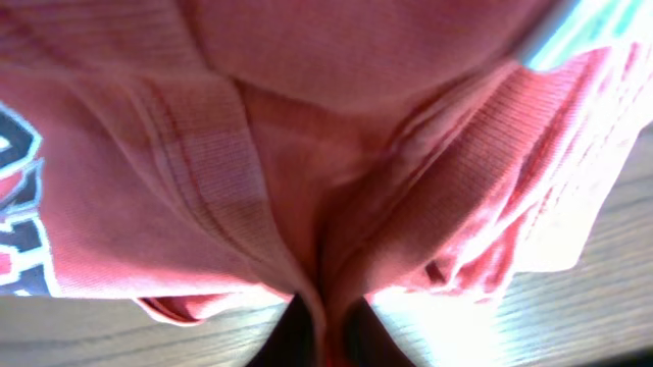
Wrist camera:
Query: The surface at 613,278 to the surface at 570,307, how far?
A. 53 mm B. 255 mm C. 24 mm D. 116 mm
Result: C. 24 mm
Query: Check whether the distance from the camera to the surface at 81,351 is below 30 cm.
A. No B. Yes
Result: B. Yes
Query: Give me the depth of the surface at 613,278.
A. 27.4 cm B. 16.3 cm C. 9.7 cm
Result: B. 16.3 cm
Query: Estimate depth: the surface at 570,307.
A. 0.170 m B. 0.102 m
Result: A. 0.170 m
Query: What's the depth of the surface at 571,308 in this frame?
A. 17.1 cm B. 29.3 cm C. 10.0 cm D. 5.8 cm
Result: A. 17.1 cm
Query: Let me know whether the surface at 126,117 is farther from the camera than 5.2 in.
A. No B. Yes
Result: A. No
